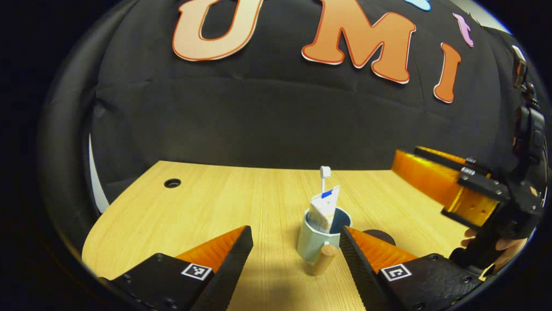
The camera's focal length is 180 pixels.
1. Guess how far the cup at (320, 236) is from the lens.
23 cm
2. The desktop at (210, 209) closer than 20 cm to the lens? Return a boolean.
false
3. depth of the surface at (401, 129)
52 cm
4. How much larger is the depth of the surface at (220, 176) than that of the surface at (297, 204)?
11 cm
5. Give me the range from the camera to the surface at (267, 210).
42 cm
